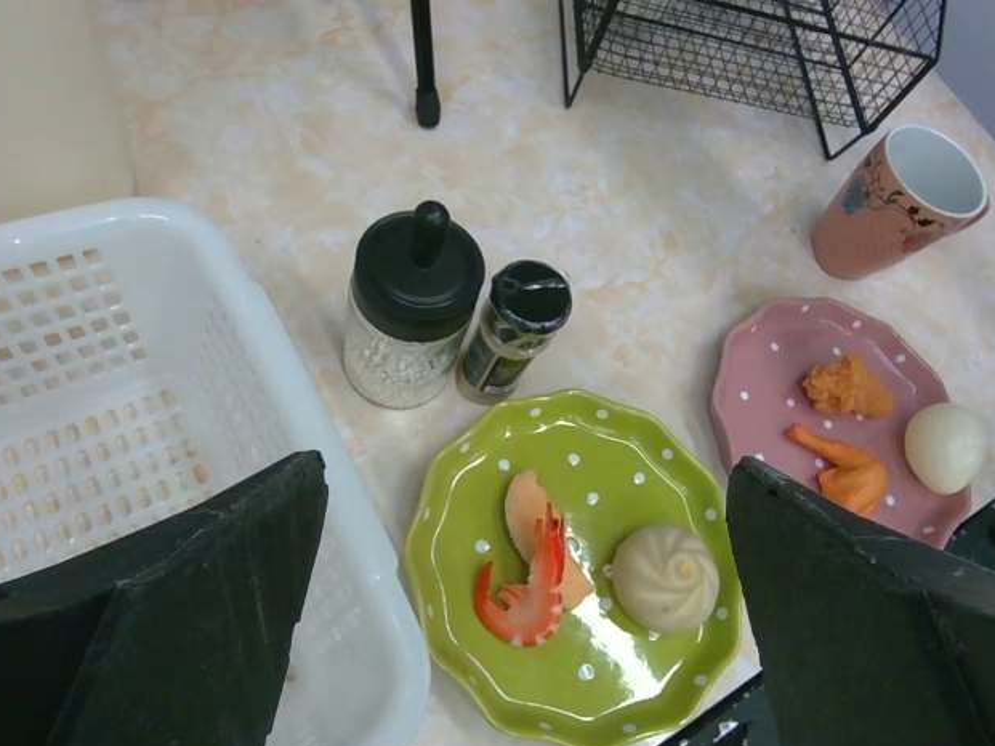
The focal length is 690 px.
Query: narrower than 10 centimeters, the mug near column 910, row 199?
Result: yes
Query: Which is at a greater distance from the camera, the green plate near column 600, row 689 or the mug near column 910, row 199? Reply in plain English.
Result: Between the green plate near column 600, row 689 and the mug near column 910, row 199, the object deeper in the scene is the mug.
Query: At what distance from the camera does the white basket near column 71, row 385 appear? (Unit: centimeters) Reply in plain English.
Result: From the viewpoint of this photo, the white basket near column 71, row 385 is 35.0 centimeters away.
